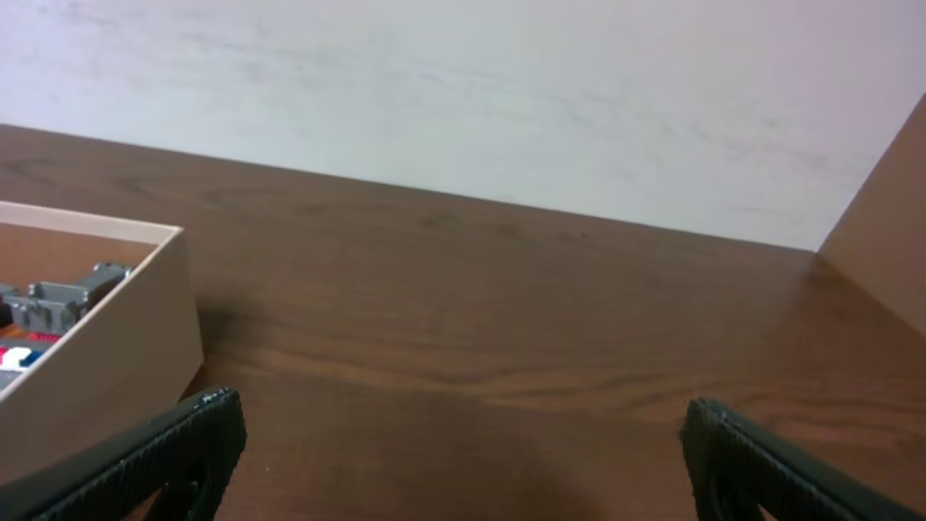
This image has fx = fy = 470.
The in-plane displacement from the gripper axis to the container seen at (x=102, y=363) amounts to 15.9 cm left and 5.7 cm down.
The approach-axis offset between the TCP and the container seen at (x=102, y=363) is 9.5 cm.
